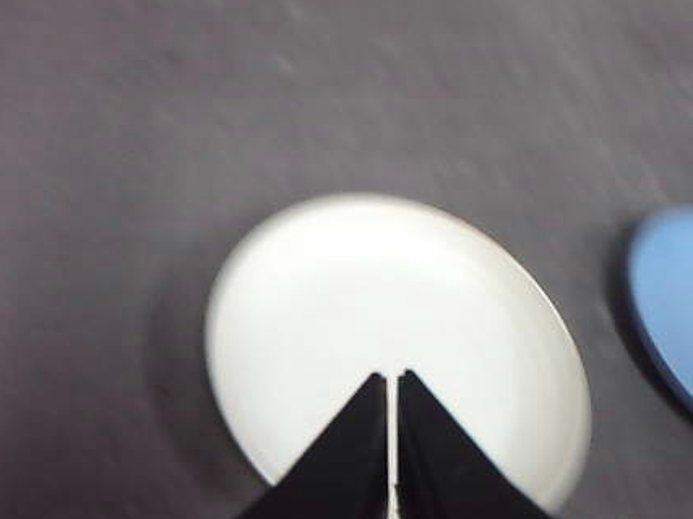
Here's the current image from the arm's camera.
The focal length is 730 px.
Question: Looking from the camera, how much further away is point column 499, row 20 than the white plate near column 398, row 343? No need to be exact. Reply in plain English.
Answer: I'd say 24 centimeters.

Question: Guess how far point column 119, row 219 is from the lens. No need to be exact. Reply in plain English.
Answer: 41 centimeters or so.

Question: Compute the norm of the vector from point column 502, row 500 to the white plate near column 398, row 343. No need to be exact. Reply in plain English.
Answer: It's about 33 centimeters.

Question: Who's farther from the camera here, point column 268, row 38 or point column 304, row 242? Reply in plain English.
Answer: Point column 268, row 38 lies farther out.

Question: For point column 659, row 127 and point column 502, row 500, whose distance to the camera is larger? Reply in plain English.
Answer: I'd go with point column 659, row 127.

